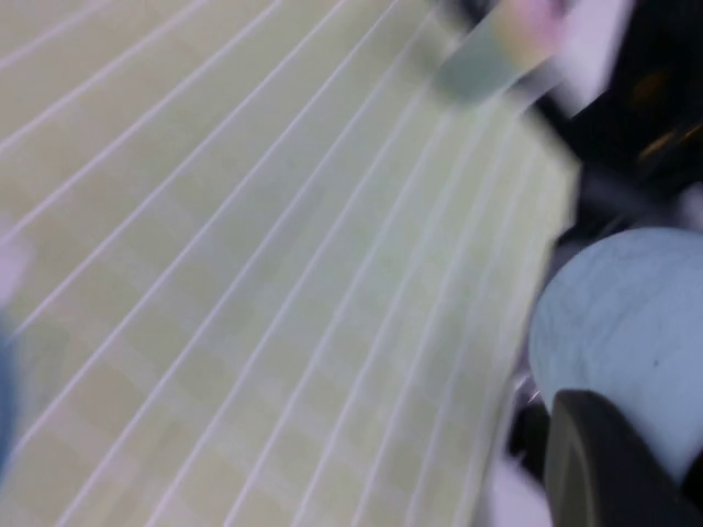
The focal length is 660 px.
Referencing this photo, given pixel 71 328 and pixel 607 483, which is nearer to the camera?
pixel 607 483

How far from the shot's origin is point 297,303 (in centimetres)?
48.0

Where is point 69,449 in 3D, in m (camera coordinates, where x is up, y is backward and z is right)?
(-0.092, -0.344, -0.140)

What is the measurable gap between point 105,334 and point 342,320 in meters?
0.186

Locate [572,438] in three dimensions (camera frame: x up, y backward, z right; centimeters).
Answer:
(-2.5, -9.9, 3.4)

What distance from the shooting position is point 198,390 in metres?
0.402

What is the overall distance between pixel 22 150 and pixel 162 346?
5.62 inches

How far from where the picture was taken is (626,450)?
9.0cm

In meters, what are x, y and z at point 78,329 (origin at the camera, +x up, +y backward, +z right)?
(-0.033, -0.371, -0.147)

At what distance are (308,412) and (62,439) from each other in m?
0.164

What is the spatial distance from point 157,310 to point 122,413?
6.9 cm

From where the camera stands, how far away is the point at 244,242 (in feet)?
1.549

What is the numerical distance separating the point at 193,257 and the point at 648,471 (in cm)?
38.5

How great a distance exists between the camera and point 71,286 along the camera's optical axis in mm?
380

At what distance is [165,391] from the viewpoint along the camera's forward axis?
389 millimetres

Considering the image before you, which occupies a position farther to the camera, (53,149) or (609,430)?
(53,149)

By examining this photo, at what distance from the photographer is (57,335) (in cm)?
36.3

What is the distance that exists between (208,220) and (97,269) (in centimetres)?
9.2

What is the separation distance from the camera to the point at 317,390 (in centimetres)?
46.8

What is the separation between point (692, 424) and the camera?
0.096 meters
